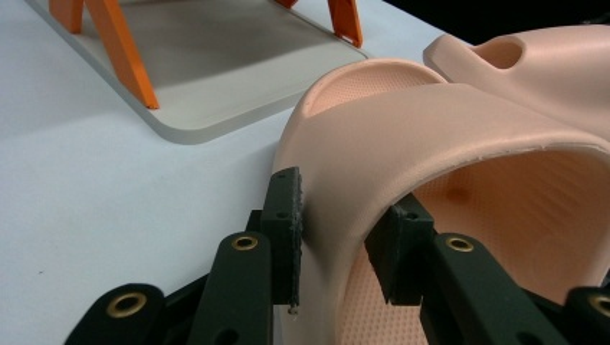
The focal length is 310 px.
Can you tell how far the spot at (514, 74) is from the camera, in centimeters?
Maybe 21.7 cm.
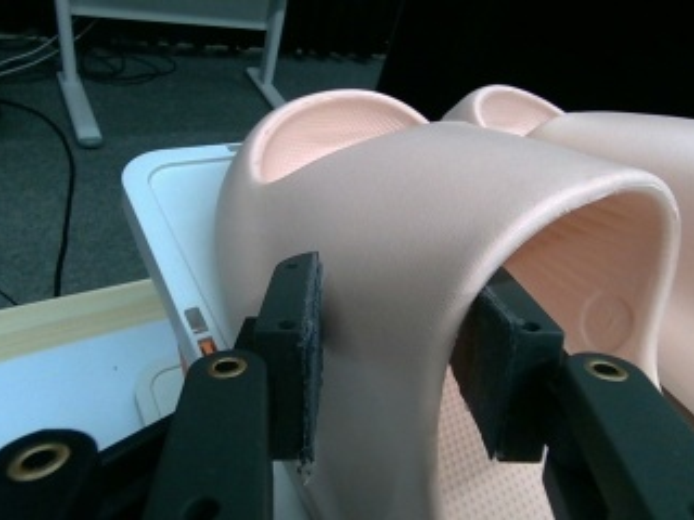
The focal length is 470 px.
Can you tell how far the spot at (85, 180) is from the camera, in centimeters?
Maybe 135.5 cm.
